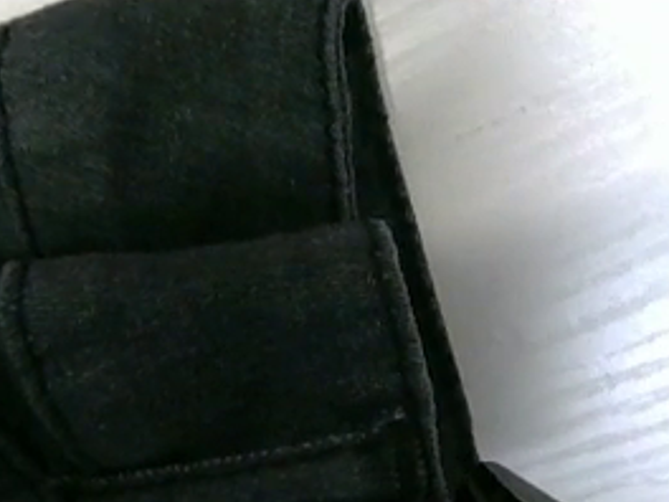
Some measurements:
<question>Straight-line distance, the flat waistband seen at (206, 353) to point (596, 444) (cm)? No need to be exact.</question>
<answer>~9 centimeters</answer>
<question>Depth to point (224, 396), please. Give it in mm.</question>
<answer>~121 millimeters</answer>
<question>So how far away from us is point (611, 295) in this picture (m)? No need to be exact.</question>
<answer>~0.17 meters</answer>
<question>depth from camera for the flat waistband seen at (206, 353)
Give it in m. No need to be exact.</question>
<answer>~0.12 meters</answer>
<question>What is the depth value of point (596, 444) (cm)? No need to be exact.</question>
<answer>~17 centimeters</answer>
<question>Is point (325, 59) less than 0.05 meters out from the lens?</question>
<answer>No</answer>
